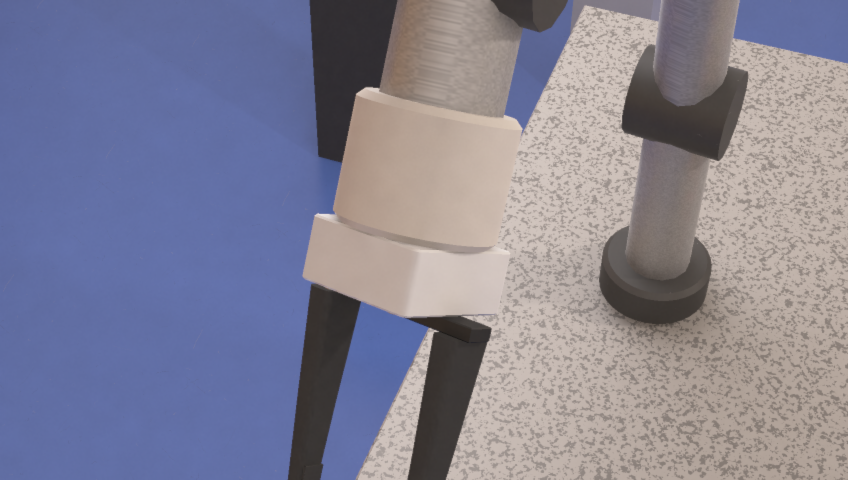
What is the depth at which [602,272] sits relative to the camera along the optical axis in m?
1.154

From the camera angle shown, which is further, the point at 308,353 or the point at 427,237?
the point at 308,353

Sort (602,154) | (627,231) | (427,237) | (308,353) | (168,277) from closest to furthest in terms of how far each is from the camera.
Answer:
(427,237) → (308,353) → (627,231) → (602,154) → (168,277)

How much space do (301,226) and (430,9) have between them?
1.820 meters

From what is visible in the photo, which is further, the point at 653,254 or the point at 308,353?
the point at 653,254

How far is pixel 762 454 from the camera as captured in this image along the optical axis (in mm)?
1060

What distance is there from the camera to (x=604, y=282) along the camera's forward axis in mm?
1153

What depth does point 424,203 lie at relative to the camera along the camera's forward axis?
0.545 metres

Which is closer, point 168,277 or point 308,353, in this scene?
point 308,353

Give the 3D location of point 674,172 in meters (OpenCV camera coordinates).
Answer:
(0.180, -0.049, 1.052)

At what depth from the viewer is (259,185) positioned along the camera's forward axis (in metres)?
2.418

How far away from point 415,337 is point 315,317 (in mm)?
1595

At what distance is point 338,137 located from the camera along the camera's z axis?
7.923 ft

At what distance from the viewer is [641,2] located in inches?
93.28

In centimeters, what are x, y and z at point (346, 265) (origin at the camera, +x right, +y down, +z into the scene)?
(-3.0, 1.0, 56.2)

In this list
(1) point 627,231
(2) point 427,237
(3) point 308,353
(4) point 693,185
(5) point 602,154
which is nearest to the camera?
(2) point 427,237

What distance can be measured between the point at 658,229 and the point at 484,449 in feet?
0.688

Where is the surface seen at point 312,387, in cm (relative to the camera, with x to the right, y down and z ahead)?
(-4.6, 6.1, 60.3)

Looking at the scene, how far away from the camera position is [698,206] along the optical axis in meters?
1.089

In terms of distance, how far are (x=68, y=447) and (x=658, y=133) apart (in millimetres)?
1267

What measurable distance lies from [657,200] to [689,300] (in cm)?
10.0

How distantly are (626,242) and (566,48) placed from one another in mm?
295

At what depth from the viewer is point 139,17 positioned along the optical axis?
273.5 centimetres
